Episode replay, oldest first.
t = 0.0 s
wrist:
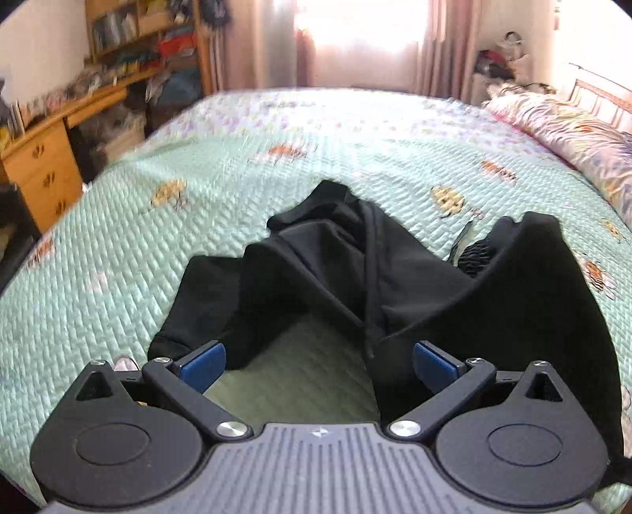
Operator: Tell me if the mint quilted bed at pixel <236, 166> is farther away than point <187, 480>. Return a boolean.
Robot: True
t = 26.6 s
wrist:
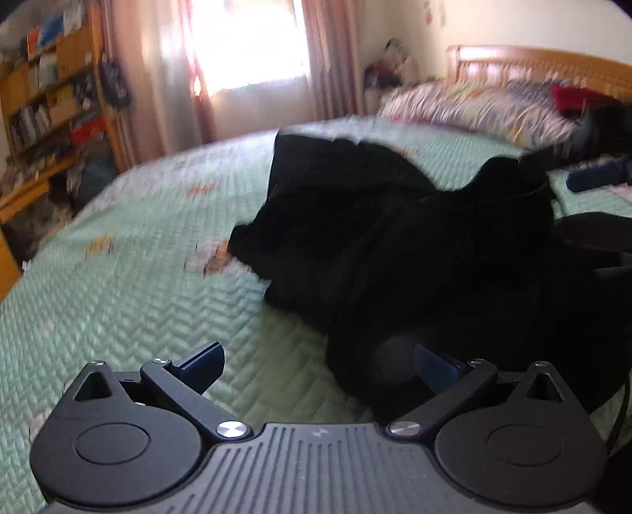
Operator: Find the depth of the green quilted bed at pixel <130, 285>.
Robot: 0.382 meters.
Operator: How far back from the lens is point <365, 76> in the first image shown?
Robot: 1.972 meters.
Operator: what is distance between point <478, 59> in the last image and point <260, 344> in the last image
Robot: 2.081 meters.
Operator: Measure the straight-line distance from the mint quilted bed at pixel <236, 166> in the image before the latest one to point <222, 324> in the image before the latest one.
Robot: 0.461 meters.
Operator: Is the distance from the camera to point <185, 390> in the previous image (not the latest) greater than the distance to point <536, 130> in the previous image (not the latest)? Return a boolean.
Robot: False
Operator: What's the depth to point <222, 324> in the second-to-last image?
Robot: 0.322 meters.
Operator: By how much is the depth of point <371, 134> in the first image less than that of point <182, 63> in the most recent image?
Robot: 0.881 meters.
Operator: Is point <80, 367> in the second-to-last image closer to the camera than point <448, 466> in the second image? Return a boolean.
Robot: False
